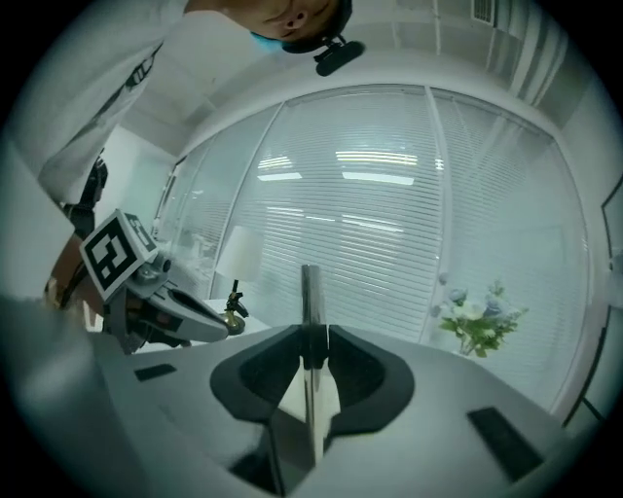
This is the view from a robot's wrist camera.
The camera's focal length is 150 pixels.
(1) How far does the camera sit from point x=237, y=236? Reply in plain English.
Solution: Around 46.9 cm.
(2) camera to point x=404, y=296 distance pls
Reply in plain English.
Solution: Roughly 43.5 cm from the viewpoint.
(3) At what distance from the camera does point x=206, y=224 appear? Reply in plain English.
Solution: Roughly 104.4 cm from the viewpoint.
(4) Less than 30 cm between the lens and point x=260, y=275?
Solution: Nope
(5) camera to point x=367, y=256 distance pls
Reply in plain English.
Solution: 51.3 cm.
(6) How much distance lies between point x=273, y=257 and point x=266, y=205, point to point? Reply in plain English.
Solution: ~29.8 cm
